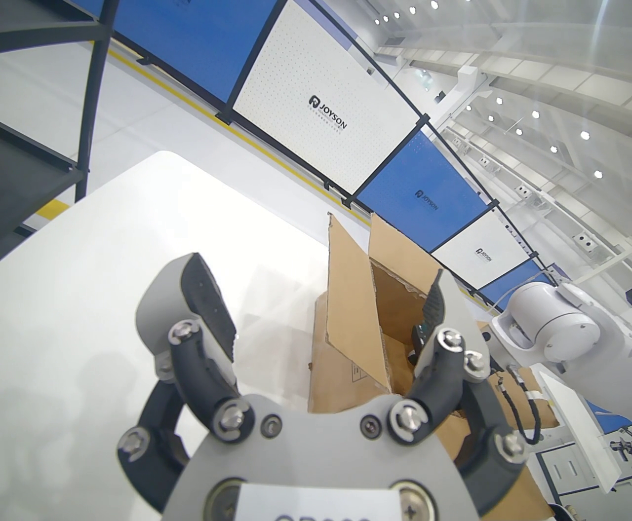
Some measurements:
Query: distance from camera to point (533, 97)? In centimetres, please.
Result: 479.7
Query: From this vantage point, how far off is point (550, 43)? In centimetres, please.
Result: 363.0
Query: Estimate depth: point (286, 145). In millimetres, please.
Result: 2268
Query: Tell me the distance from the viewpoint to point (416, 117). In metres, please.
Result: 2.145
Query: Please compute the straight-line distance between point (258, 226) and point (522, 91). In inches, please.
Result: 294.1
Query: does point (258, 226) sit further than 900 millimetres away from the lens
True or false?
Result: False
